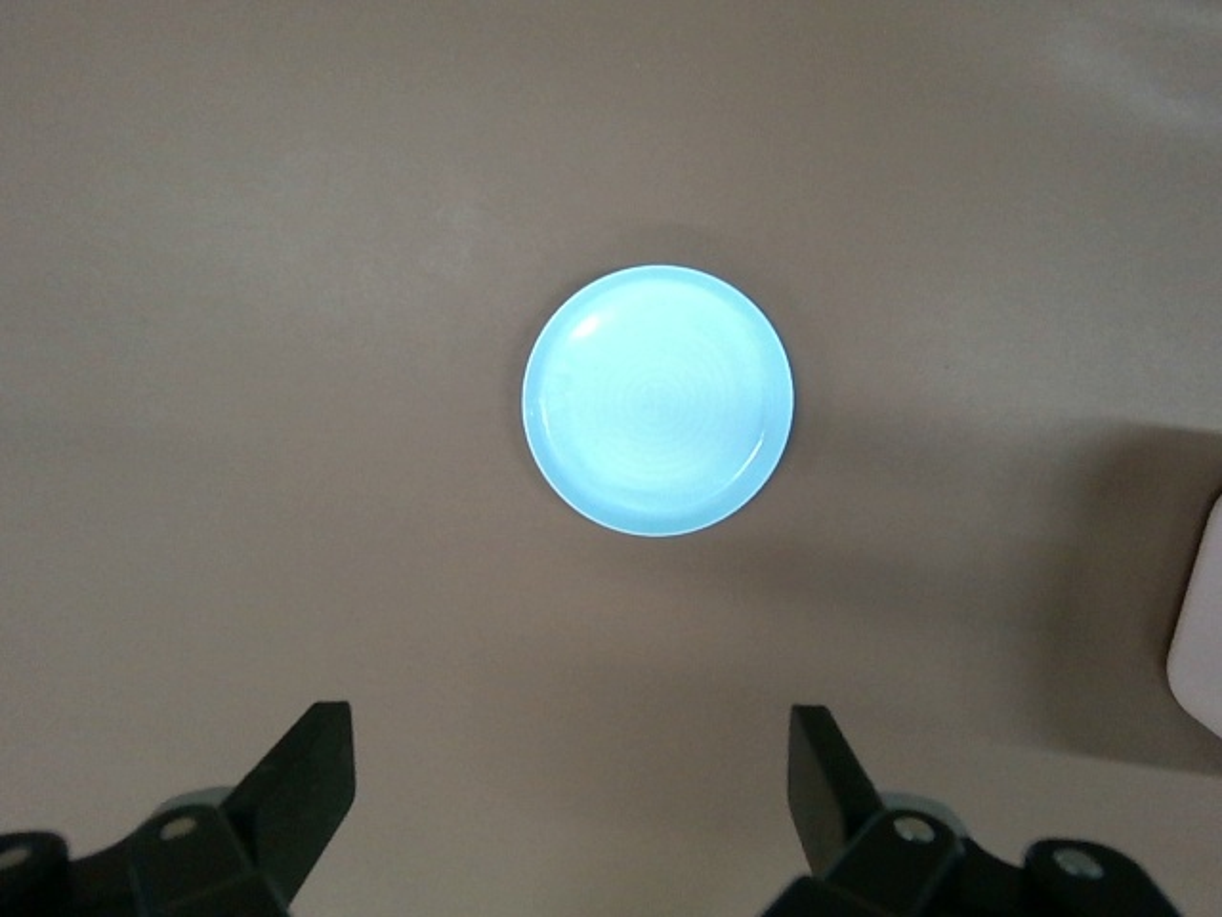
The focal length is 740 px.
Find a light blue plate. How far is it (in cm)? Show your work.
Pixel: (659, 383)
Edges: (524, 401), (793, 401)
Size in the image = 793 - 524 = 269 px
Actual size ≈ 18.5 cm
Distance = focal length * actual size / size in the image = 740 * 18.5 / 269 = 50.9 cm
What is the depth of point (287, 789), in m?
0.12
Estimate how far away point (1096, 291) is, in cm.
51.0
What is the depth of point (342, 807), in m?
0.14
